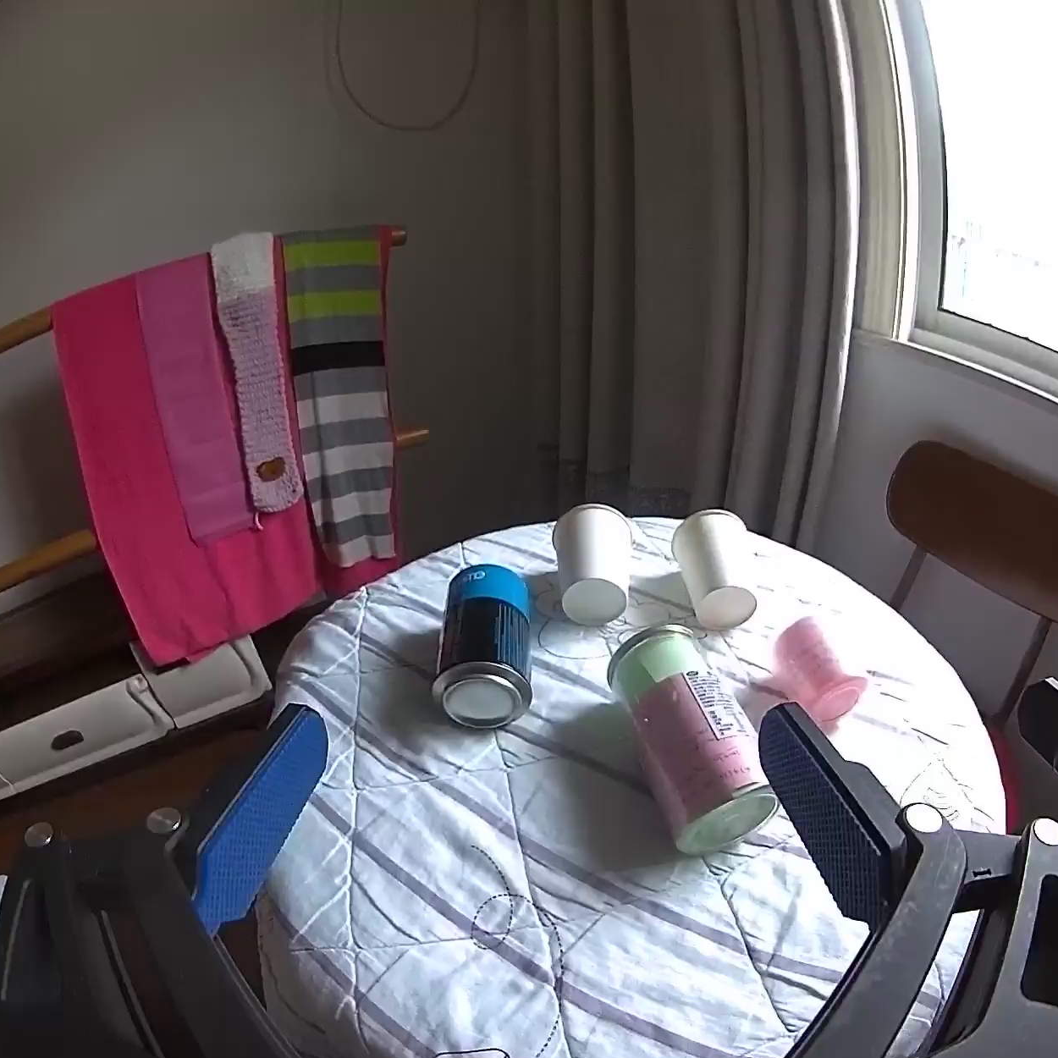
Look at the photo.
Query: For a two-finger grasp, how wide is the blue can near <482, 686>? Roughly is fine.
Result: The blue can near <482, 686>: about 2 inches.
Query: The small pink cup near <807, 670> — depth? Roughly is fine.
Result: Estimated at 12 inches.
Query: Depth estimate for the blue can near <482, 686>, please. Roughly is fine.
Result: Depth: 12 inches.
